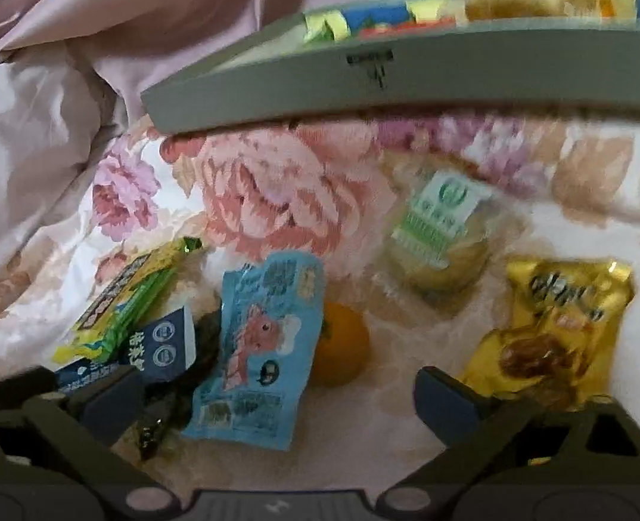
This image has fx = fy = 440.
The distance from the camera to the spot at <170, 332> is 21 cm.
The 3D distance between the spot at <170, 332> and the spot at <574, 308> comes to 19 cm.
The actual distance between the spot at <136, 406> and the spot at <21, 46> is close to 41 cm.
